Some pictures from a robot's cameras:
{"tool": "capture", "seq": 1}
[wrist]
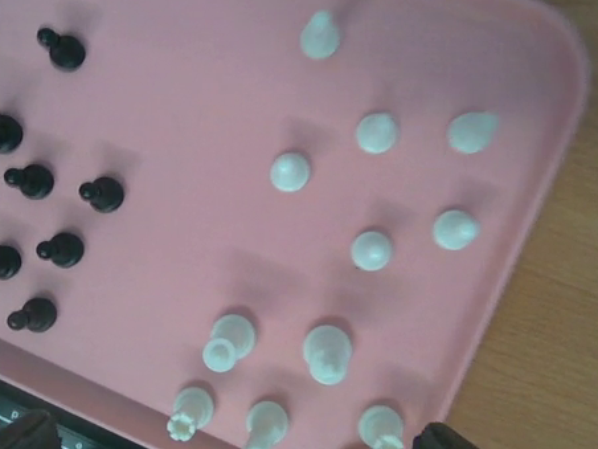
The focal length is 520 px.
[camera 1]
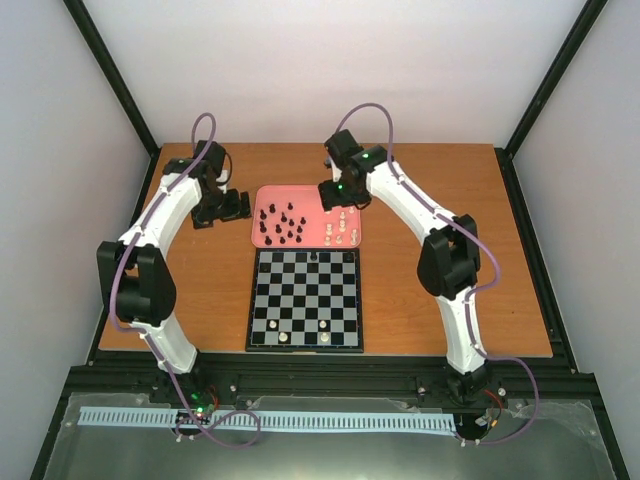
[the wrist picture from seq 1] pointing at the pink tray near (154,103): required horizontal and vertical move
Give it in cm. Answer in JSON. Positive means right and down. {"right_cm": -3.9, "down_cm": -3.7}
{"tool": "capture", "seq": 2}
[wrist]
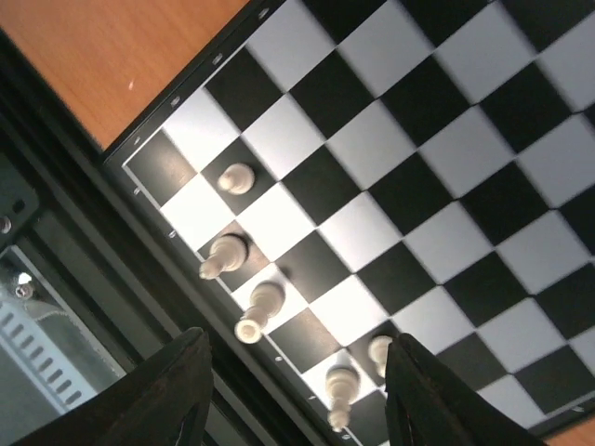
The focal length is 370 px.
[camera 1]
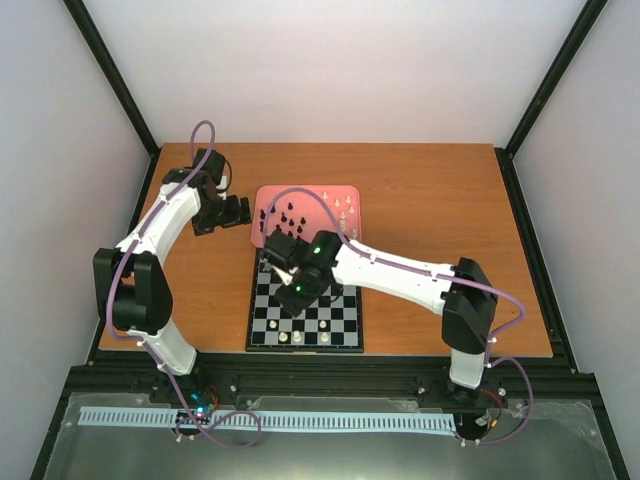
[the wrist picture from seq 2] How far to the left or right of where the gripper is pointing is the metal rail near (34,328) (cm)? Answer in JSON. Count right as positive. {"right_cm": -19.3}
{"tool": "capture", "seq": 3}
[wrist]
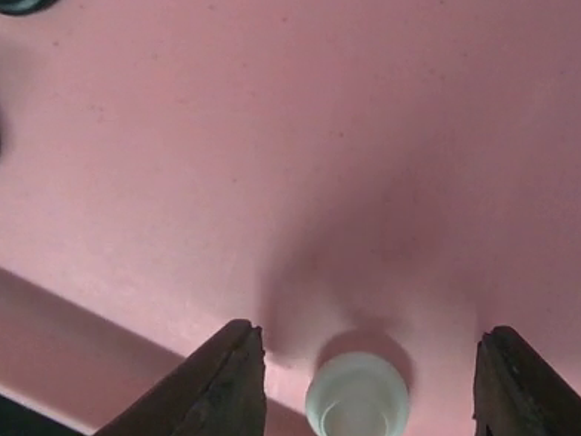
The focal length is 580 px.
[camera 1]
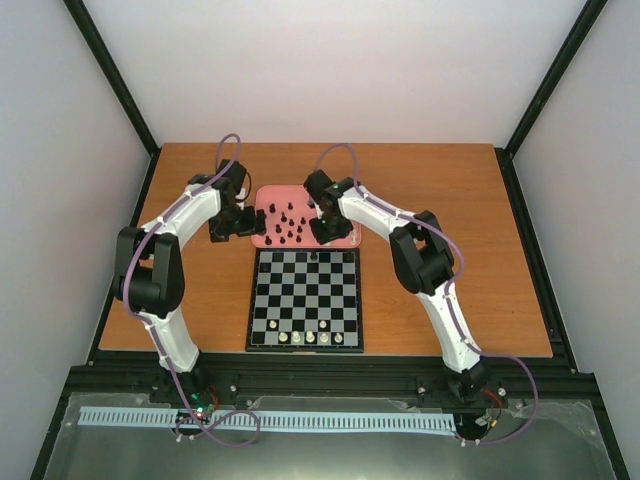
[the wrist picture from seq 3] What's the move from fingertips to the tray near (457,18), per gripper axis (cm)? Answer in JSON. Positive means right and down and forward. {"right_cm": 1.2, "down_cm": -5.2, "forward_cm": 1.6}
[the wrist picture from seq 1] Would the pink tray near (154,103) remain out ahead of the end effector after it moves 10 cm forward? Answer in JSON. {"estimate": true}
